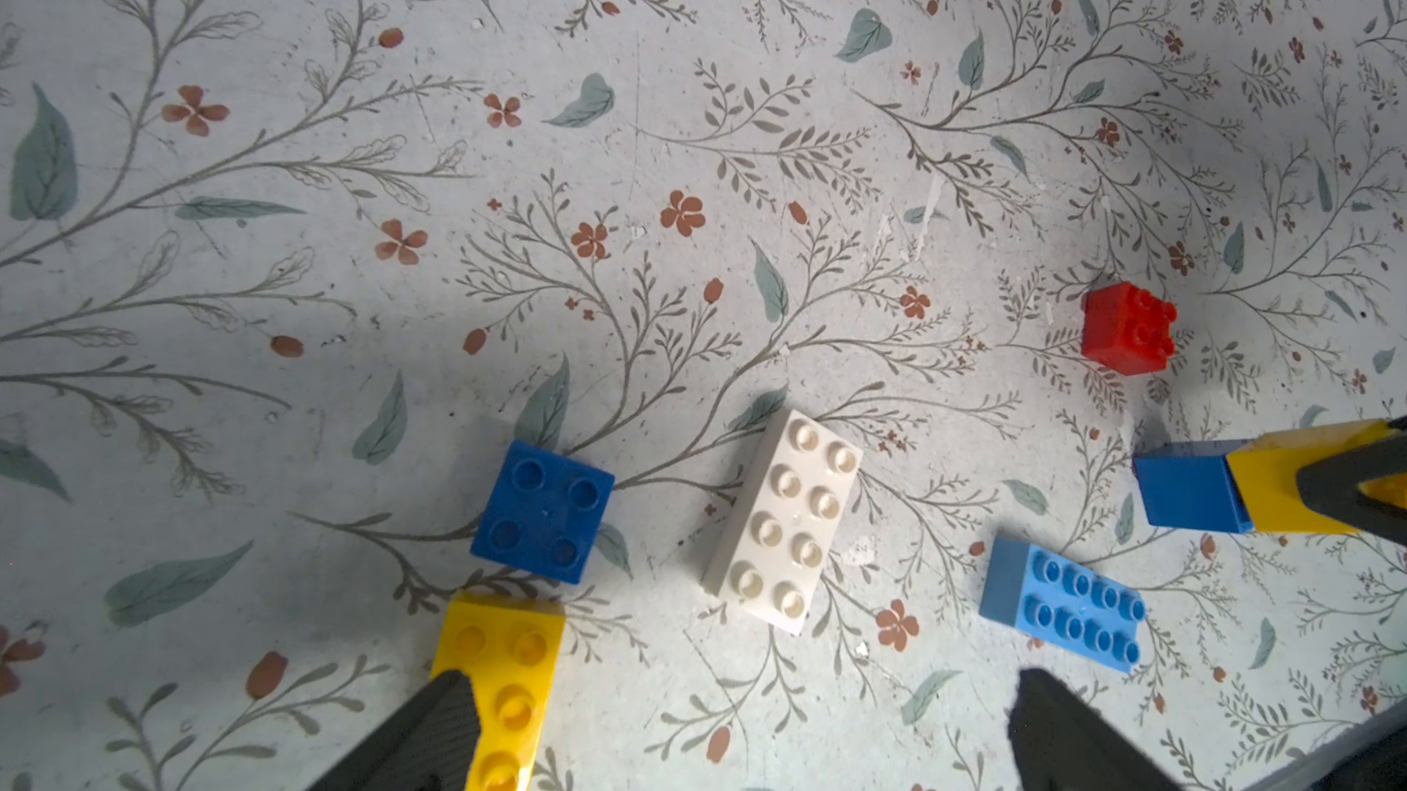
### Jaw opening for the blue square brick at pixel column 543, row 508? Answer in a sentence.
The physical width of the blue square brick at pixel column 543, row 508 comes out to 3.2 centimeters.

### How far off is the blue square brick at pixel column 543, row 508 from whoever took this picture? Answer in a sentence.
The blue square brick at pixel column 543, row 508 lies at roughly 16.2 centimeters from the camera.

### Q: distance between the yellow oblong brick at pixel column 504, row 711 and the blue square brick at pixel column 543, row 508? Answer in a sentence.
In the real scene, the yellow oblong brick at pixel column 504, row 711 and the blue square brick at pixel column 543, row 508 are separated by 5.0 centimeters, point to point.

